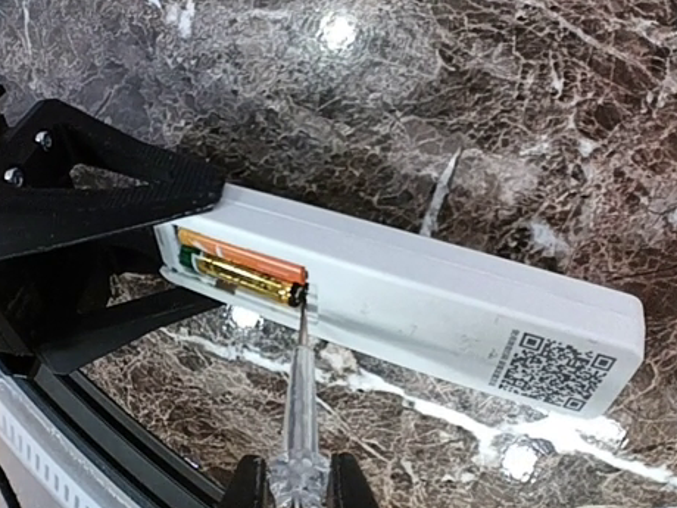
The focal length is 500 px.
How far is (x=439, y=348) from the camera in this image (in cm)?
13.1

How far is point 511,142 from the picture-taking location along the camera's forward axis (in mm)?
148

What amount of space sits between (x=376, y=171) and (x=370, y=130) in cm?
1.4

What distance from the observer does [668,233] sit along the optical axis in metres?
0.13

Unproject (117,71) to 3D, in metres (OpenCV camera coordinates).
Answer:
(-0.103, -0.084, 0.208)

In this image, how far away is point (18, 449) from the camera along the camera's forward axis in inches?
11.86

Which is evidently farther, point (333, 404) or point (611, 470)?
point (333, 404)

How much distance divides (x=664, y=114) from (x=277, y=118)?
133 millimetres

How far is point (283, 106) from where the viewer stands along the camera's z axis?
0.18 meters

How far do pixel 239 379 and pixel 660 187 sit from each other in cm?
17.3

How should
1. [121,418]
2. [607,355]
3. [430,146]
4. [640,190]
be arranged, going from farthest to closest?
[121,418], [430,146], [640,190], [607,355]

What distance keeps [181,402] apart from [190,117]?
12.9 centimetres

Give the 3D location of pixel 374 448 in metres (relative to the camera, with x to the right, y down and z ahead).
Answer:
(0.015, 0.075, 0.185)

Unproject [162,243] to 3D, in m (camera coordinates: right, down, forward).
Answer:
(-0.057, -0.003, 0.158)

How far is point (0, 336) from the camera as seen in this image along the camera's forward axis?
149 mm

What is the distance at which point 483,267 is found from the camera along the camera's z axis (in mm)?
124

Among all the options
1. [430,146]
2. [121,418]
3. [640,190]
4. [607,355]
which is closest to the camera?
[607,355]

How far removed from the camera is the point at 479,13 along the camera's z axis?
5.69 inches

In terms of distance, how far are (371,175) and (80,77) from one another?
16.1 centimetres

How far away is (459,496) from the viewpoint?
0.569ft

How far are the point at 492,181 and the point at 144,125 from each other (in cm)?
14.7

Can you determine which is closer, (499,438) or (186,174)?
(186,174)

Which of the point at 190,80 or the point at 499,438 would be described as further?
the point at 190,80
